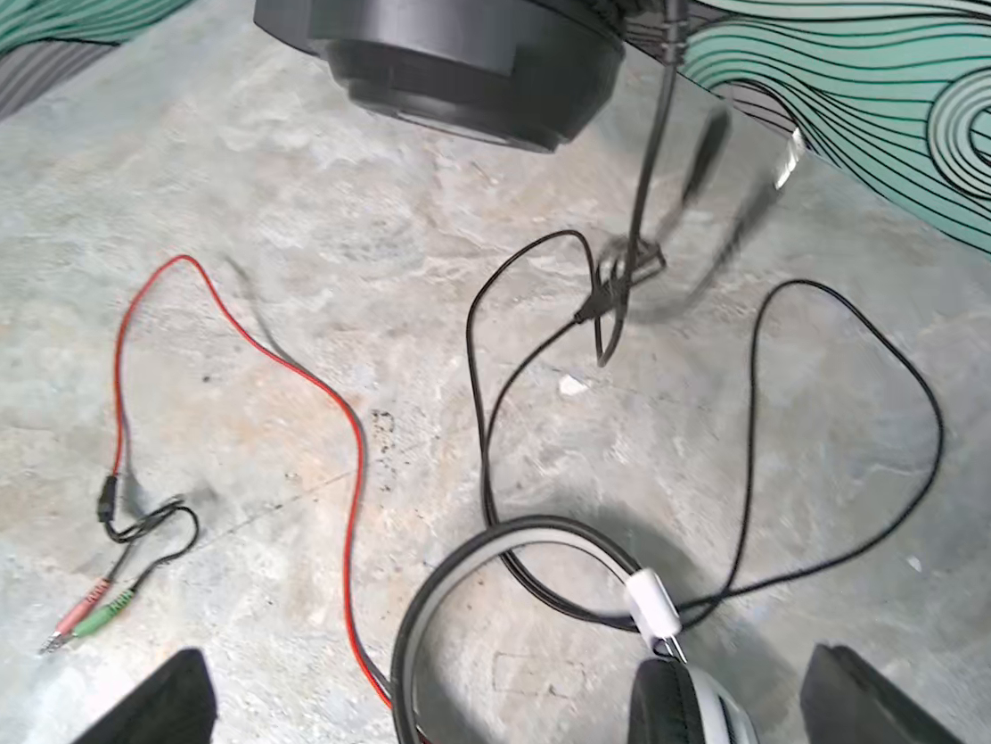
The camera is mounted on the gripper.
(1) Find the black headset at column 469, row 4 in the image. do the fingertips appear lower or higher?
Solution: Lower.
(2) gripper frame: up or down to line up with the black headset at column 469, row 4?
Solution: Up.
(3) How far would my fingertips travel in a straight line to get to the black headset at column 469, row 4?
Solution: Approx. 15 cm.
